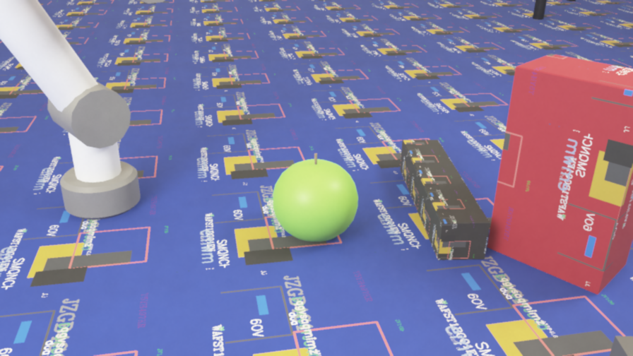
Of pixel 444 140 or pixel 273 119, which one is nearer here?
pixel 444 140

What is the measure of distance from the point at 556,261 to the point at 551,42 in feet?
3.165

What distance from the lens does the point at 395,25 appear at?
57.83 inches

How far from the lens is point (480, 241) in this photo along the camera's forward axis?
51.5cm

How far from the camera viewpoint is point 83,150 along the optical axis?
0.561 metres

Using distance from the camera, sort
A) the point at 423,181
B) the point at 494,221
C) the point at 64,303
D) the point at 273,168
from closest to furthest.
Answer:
the point at 64,303 → the point at 494,221 → the point at 423,181 → the point at 273,168

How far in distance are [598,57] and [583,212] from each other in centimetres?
86.0

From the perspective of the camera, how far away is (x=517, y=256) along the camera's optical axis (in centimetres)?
52.1

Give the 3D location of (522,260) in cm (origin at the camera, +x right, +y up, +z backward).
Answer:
(18.0, -7.3, -51.9)

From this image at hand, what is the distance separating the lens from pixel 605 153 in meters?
0.440

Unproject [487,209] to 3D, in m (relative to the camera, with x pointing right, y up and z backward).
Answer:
(0.175, -0.032, -0.608)

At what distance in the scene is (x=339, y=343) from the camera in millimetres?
423

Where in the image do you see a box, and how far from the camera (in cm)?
[444,202], 53.9 cm

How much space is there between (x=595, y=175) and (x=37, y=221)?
1.639 feet

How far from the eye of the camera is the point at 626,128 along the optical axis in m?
0.424

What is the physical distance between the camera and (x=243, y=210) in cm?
59.9

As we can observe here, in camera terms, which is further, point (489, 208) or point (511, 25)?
point (511, 25)

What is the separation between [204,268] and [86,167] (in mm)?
164
